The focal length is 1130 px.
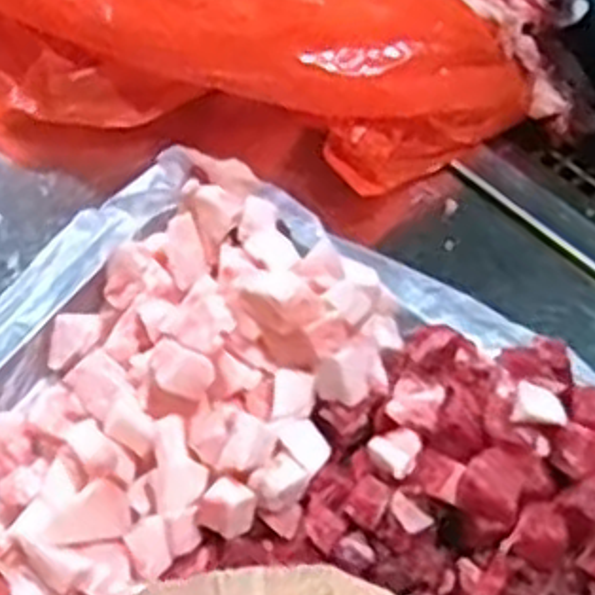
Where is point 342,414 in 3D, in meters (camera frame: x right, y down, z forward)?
(0.015, 0.039, 0.384)

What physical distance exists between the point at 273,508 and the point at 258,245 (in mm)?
96

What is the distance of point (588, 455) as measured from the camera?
367 millimetres

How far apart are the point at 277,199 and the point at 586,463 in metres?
0.156

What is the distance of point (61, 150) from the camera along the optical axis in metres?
0.505

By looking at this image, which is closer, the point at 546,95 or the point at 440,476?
the point at 440,476

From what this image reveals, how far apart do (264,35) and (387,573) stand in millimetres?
207

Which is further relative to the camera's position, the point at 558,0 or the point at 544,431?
the point at 558,0

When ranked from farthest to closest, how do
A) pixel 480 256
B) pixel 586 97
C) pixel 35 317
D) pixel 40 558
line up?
pixel 586 97 → pixel 480 256 → pixel 35 317 → pixel 40 558

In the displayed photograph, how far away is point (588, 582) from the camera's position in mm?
358

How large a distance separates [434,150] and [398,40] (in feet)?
0.173

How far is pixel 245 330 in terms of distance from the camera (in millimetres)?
394

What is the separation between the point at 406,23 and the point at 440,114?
0.040m

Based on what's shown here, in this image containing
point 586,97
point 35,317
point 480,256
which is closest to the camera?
point 35,317

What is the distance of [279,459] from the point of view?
0.378 m

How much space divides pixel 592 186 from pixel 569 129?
27 millimetres

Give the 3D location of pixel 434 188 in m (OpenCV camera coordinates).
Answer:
(0.059, -0.047, 0.487)

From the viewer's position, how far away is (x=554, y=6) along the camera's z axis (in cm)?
50.4

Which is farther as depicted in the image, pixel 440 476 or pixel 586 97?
pixel 586 97

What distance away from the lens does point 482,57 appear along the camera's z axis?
0.468 m

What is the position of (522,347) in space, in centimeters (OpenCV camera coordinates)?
(8.0, 1.7, 41.1)

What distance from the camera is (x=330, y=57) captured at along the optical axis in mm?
440

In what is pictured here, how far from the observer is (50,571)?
0.350 metres
